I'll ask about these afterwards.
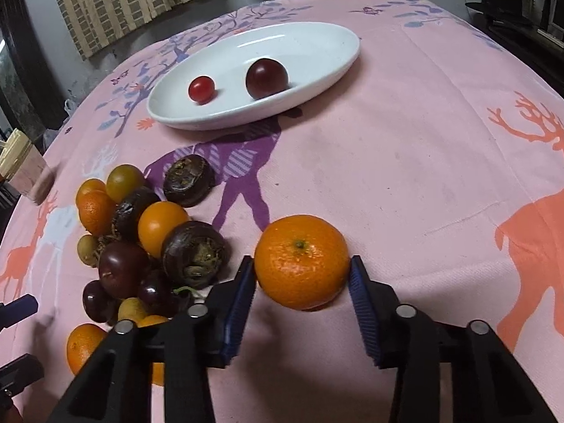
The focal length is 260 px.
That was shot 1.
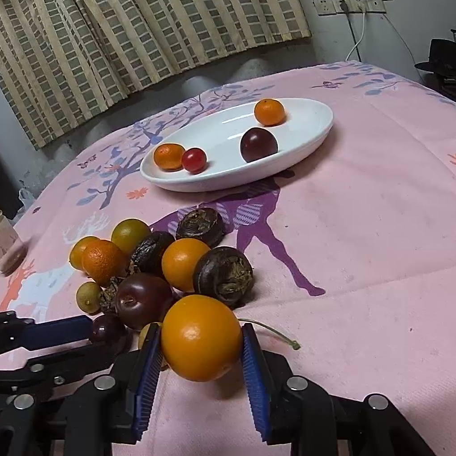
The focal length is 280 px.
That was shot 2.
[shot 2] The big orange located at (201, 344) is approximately 3.3 cm in width.
